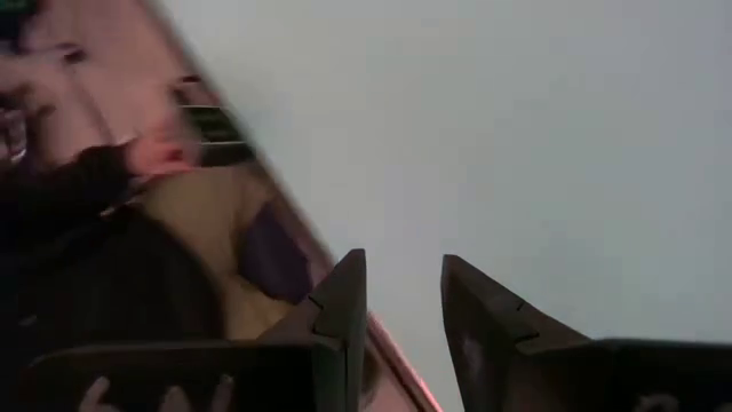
How much depth separates the spot at (402, 66) from the spot at (244, 229)?
approx. 11.0 centimetres
I'm checking: the spot at (697, 56) further than 9 centimetres from the camera? Return a boolean.
true
Check whether the distance from the camera to the spot at (614, 174) exceeds 10 centimetres. Return a boolean.
true
What's the straight distance from the spot at (697, 56) over to the spot at (625, 322)?
approx. 13.2 centimetres
